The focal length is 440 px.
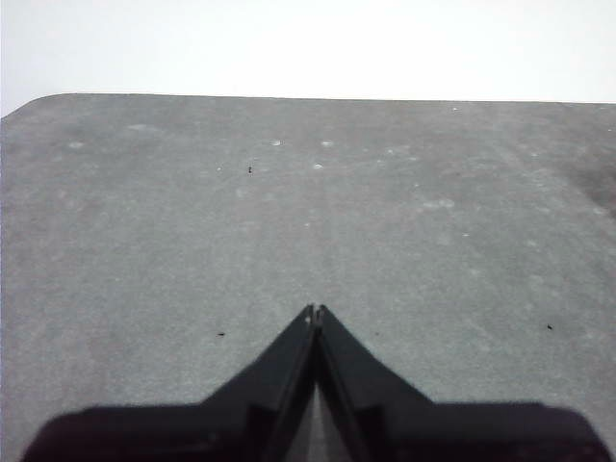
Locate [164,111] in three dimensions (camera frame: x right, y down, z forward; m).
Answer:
(-0.218, -0.174, 0.634)

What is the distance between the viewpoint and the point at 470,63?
0.700 meters

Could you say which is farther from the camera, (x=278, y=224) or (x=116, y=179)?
(x=116, y=179)

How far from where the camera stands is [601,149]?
0.573 meters

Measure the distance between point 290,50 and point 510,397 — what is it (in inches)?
22.95

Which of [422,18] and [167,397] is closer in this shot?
[167,397]

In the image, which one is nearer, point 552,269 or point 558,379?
point 558,379

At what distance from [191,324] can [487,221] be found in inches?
11.09

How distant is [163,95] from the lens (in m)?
0.691

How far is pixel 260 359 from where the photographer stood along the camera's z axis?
96 mm

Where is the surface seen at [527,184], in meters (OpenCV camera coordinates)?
(0.234, -0.052, 0.483)

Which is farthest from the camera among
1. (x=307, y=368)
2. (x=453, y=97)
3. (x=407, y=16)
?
(x=453, y=97)

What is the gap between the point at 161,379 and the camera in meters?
0.249

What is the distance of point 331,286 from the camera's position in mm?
322

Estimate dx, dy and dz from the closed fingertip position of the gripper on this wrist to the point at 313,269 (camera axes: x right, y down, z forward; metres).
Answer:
(-0.001, 0.003, 0.205)

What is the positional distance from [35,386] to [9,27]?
0.615 meters

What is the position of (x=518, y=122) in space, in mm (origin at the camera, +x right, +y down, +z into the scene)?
(300, -161, 649)

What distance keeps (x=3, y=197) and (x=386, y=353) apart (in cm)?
37.9

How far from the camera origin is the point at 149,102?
66.1 centimetres

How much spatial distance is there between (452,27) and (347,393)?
2.324 ft

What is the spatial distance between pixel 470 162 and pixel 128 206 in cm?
38.2

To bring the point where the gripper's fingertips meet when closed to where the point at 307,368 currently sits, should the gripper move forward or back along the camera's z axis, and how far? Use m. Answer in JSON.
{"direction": "back", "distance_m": 0.024}

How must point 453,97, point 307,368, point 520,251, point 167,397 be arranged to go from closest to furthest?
point 307,368
point 167,397
point 520,251
point 453,97

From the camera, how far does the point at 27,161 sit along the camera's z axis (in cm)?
47.7

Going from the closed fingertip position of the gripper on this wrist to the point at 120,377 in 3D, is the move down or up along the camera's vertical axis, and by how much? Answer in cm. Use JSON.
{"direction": "down", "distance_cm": 5.6}

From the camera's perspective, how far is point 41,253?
0.341 meters

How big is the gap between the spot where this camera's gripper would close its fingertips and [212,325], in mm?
169
